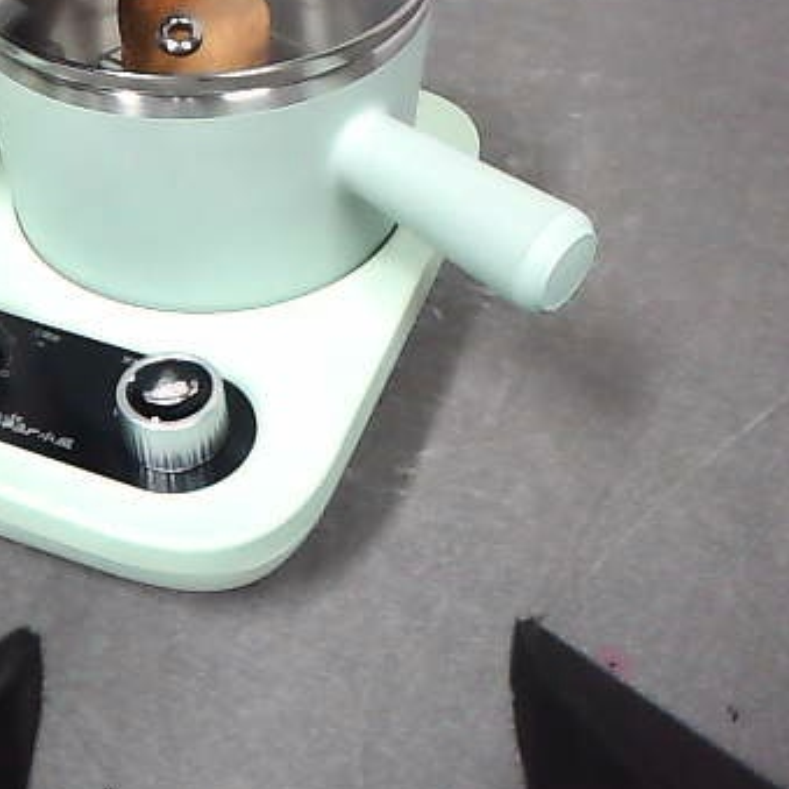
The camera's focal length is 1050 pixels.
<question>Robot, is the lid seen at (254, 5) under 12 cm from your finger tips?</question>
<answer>no</answer>
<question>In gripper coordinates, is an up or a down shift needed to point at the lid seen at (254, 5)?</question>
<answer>up</answer>
